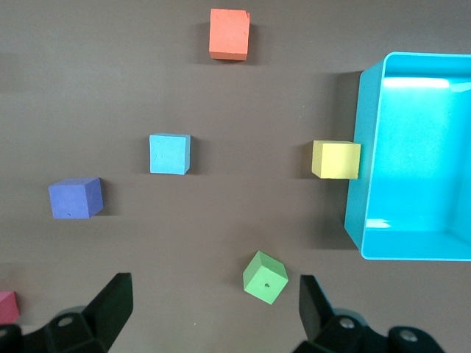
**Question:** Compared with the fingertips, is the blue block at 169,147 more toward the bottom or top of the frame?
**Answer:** top

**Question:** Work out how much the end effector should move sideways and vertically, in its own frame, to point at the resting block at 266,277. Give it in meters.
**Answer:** 0.066 meters right; 0.164 meters down

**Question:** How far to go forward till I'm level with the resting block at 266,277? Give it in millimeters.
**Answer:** 339 millimeters

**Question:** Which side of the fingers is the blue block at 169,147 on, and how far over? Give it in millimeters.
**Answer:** 98 millimeters left

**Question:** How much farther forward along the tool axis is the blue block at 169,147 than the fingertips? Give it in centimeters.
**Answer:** 31.8 centimeters

